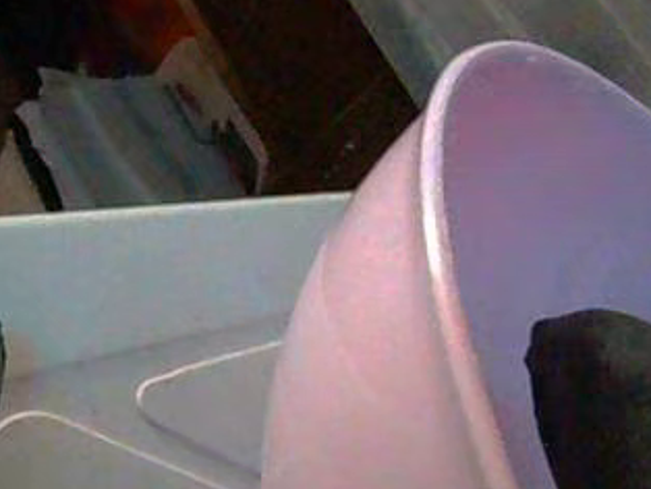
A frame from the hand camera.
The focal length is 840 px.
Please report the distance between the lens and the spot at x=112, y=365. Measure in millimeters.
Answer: That's 131 mm.
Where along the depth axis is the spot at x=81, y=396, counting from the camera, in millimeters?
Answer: Maybe 123 mm.
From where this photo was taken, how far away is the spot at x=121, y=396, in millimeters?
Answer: I'd estimate 128 mm.
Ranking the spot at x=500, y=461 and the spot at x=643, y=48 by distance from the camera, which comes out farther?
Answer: The spot at x=643, y=48 is further away.
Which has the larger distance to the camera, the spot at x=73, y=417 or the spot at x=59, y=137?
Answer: The spot at x=59, y=137.
